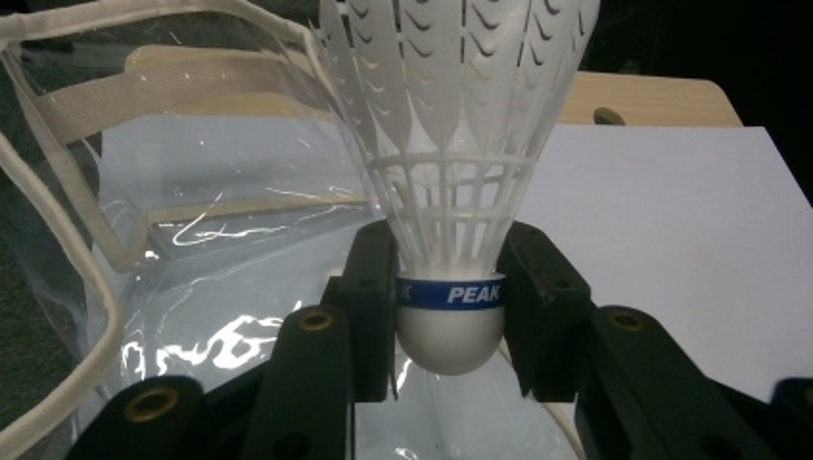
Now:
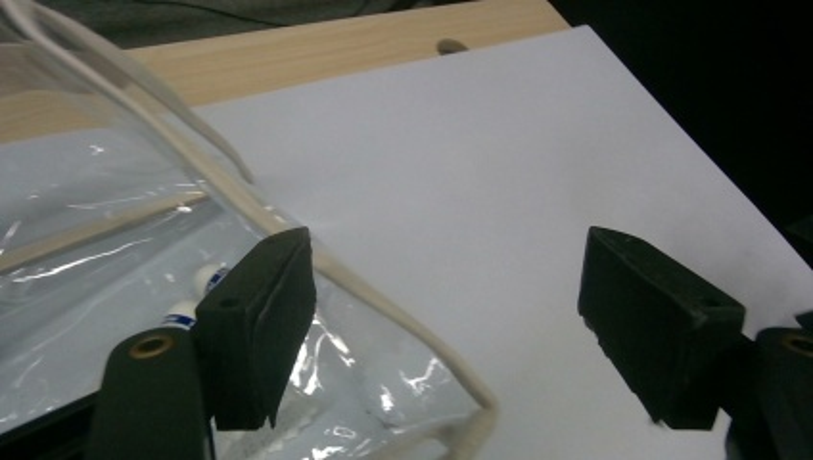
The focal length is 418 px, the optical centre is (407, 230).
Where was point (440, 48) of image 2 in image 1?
[596, 116]
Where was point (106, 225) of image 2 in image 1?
[274, 204]
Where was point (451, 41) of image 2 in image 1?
[610, 111]
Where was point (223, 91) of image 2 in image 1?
hidden
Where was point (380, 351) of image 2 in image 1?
[463, 394]
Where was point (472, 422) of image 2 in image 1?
out of view
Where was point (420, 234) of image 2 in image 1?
hidden
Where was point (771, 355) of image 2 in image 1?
on the gripper
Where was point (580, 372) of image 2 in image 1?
out of view
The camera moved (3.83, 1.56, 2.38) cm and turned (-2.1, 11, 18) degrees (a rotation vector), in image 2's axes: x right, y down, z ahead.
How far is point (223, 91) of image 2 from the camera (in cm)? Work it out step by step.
Same point in image 1: hidden, so can't triangulate
Estimated depth ≈ 40.7 cm
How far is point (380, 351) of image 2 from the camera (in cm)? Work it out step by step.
Same point in image 1: (463, 394)
Lens distortion: small
With the camera's turn undone = (463, 394) rotated by (2.1, -11, -18) degrees = (428, 362)
Disparity in x = 428 - 380 = 48 px
Pixels from centre = 428 - 407 = 21 px
Depth = (focal length × move right - pixels from centre × move ahead) / disparity = (418 × 3.83 - 21 × 2.38) / 48 = (1600.94 - 49.98) / 48 = 1550.96 / 48 = 32.3 cm
